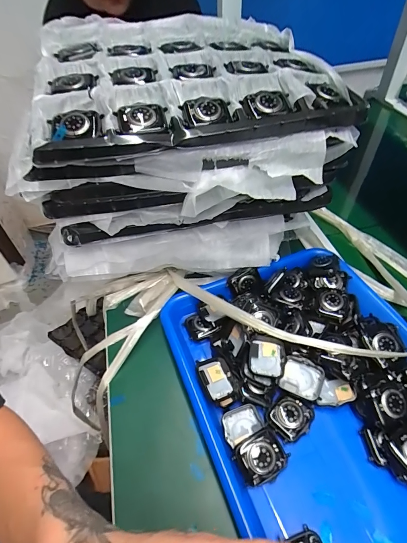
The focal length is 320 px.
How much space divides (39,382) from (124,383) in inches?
22.35

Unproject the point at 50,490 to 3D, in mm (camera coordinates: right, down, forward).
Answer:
(-103, 148, 216)

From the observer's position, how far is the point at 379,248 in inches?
18.60

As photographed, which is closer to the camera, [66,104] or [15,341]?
[66,104]

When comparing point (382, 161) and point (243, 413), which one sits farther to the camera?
point (382, 161)

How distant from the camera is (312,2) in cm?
83.6

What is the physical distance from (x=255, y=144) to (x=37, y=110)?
0.204 m

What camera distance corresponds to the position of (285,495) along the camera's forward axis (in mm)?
279

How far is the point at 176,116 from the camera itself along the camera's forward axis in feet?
0.957

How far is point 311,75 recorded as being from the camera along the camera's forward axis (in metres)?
0.324

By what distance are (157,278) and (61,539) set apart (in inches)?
11.45

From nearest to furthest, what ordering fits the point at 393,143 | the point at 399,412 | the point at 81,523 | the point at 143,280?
1. the point at 81,523
2. the point at 399,412
3. the point at 143,280
4. the point at 393,143

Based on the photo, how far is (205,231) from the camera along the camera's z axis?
0.373 metres

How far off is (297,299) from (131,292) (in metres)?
0.216

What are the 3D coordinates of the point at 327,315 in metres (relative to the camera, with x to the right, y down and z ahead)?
(0.141, 0.050, 0.362)

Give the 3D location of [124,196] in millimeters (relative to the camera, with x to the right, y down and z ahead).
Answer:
(-79, -75, 319)

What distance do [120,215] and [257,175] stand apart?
145 millimetres

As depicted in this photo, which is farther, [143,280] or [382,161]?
[382,161]

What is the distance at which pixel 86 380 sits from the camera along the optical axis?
839 mm

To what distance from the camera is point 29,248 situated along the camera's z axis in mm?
1500

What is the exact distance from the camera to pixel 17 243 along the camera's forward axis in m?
1.430

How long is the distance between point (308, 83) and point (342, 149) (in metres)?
0.074

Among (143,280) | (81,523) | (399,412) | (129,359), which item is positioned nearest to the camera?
(81,523)
